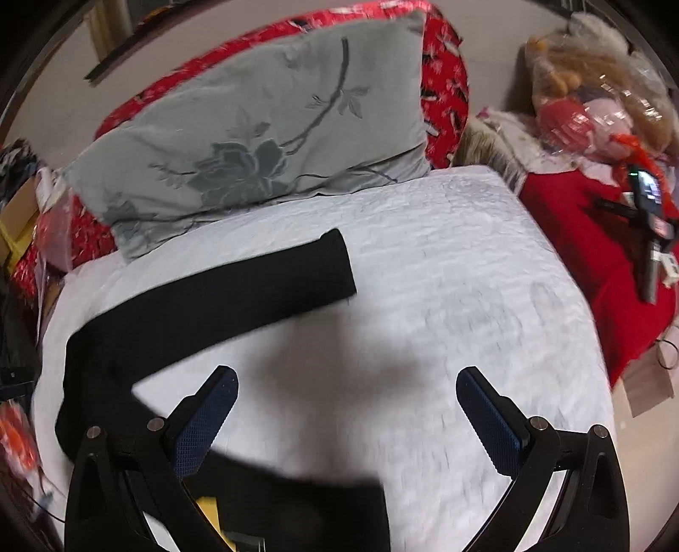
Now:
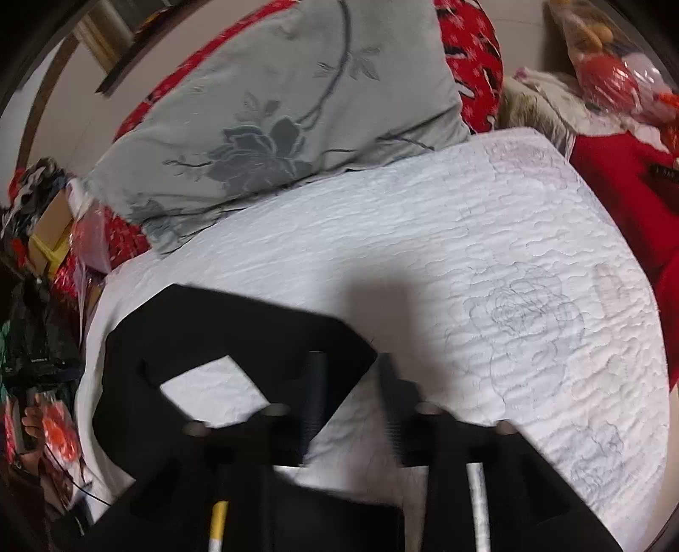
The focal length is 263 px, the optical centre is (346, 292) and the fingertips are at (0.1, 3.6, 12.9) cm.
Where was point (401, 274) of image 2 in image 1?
[365, 289]
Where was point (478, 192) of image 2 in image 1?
[434, 221]
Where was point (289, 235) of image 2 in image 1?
[264, 249]
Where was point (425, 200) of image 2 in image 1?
[388, 226]
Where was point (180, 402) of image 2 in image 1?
[154, 403]
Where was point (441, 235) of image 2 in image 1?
[401, 257]
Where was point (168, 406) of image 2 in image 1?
[139, 408]
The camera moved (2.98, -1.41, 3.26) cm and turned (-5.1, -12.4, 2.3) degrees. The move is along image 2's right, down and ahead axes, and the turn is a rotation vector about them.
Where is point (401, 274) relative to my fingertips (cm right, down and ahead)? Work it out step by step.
Match in image 1: (365, 289)
Lens distortion: small
Without the rotation = (365, 289) rotated by (5.1, 12.4, -2.3) degrees = (424, 263)
Disparity in x = 424 - 401 = 23 px
Pixels from centre = 424 - 346 = 78 px
Depth = (focal length · move right - pixels from centre · move ahead) / disparity = (263 · 2.98 - 78 · 3.26) / 23 = (783.74 - 254.28) / 23 = 529.46 / 23 = 23.0 cm
Right of the camera = (x - centre x) · depth / focal length = (401 - 346) · 23.0 / 263 = 4.8 cm
Down from the camera = (y - centre y) · depth / focal length = (274 - 292) · 23.0 / 263 = -1.6 cm
Offset = (right, down, depth) - fingertips = (4.8, -1.6, 23.0) - (0.1, 3.6, 12.9) = (4.7, -5.2, 10.1) cm
Would the fingertips close on that exact spot? no
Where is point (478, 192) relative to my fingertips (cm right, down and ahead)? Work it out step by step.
Match in image 1: (434, 221)
Lens distortion: too large to triangulate
Estimated depth ≈ 23.7 cm
Right of the camera ≈ 13.9 cm
Down from the camera ≈ -10.5 cm
Offset = (right, down, depth) - fingertips = (13.9, -10.5, 23.7) - (0.1, 3.6, 12.9) = (13.8, -14.1, 10.8) cm
Would the fingertips close on that exact spot? no
